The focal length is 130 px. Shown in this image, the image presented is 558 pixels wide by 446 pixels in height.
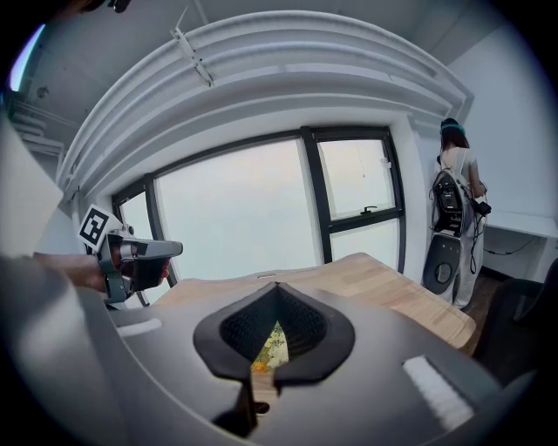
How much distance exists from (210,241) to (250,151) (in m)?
0.929

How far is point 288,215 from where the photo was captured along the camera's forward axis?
1.158 m

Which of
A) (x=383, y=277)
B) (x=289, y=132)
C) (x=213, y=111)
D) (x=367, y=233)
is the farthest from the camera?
(x=367, y=233)

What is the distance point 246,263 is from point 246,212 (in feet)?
1.616

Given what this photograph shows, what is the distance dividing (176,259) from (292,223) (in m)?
1.316

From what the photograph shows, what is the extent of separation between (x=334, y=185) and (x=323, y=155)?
0.916ft

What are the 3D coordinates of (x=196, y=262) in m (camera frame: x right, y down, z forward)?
(-0.859, 0.461, 1.207)

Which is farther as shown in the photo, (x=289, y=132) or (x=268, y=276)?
(x=289, y=132)

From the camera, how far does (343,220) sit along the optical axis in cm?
109.3

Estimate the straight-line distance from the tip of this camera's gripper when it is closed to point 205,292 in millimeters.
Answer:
811

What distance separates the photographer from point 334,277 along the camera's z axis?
2.112ft

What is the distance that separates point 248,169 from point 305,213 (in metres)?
0.647

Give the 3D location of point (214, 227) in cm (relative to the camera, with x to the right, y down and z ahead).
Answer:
(-60.3, 8.7, 116.7)

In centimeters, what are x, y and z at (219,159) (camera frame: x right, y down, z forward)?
(-55.1, -54.3, 109.8)

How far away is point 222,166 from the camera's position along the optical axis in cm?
110.6

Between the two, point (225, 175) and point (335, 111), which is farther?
point (225, 175)

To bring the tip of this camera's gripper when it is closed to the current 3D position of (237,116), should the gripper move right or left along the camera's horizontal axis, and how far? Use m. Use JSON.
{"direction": "left", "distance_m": 0.272}

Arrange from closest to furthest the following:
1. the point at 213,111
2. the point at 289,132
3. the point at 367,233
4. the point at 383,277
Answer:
the point at 383,277 → the point at 213,111 → the point at 289,132 → the point at 367,233

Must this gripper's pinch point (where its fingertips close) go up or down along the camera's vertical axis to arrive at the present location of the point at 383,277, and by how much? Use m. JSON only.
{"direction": "down", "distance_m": 0.238}

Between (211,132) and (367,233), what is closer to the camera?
(211,132)

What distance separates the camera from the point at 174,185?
3.679ft

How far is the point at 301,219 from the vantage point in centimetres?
116.4

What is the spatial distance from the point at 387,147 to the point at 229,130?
1.460 meters

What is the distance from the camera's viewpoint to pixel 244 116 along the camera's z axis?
736mm

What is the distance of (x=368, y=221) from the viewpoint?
109.4cm

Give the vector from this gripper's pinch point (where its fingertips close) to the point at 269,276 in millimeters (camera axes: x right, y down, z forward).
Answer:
(-51, 313, 682)

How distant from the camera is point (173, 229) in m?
1.173
